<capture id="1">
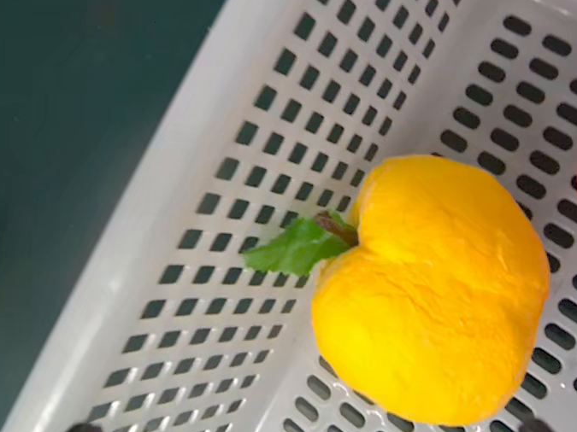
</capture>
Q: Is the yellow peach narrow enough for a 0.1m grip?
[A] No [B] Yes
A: B
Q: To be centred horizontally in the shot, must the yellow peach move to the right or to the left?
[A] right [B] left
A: B
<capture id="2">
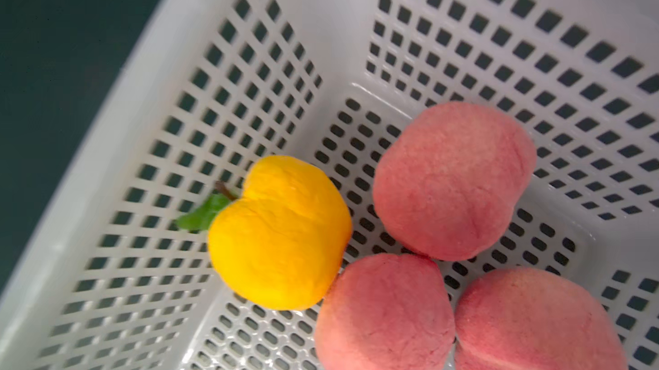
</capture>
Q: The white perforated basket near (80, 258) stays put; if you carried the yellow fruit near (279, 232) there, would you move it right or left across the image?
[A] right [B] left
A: B
